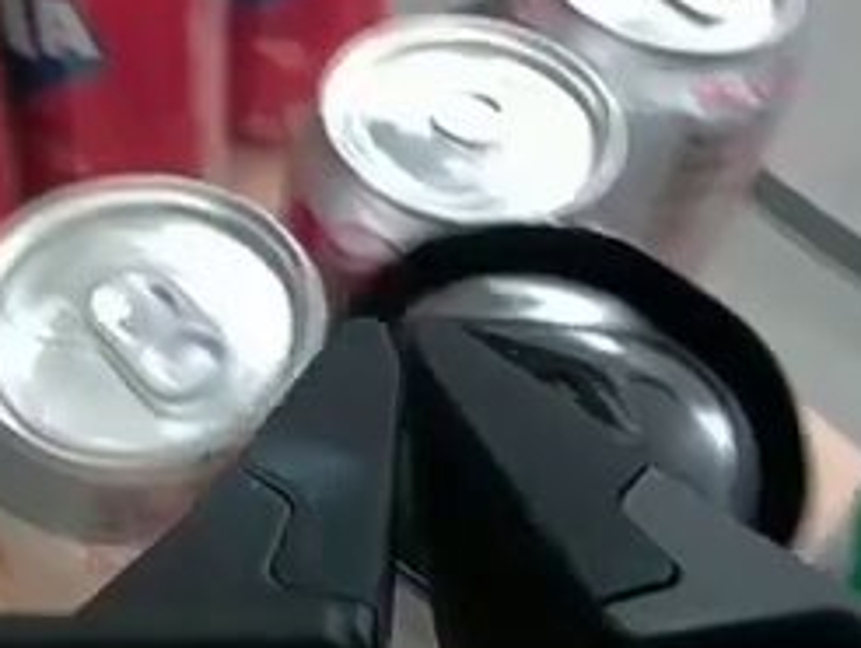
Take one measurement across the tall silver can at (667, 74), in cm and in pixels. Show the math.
Actual span ≈ 6.0 cm
Endpoints: (513, 5), (775, 123)
Apparent span = √((775 - 513)² + (123 - 5)²) = 287 px
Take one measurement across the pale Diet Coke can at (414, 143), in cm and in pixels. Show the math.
Actual span ≈ 6.1 cm
Endpoints: (296, 185), (600, 79)
Apparent span = √((600 - 296)² + (185 - 79)²) = 322 px
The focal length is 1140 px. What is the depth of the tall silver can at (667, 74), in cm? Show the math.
Distance from the camera = focal length · actual span / apparent span = 1140 · 6.0 / 287 = 23.8 cm
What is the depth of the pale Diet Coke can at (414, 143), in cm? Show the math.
Distance from the camera = focal length · actual span / apparent span = 1140 · 6.1 / 322 = 21.6 cm
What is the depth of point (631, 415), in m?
0.122
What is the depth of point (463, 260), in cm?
13.7
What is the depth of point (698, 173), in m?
0.238
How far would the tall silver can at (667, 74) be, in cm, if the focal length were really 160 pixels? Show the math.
Distance from the camera = focal length · actual span / apparent span = 160 · 6.0 / 287 = 3.3 cm
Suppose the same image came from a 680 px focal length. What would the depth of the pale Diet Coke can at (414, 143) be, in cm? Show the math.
Distance from the camera = focal length · actual span / apparent span = 680 · 6.1 / 322 = 12.9 cm
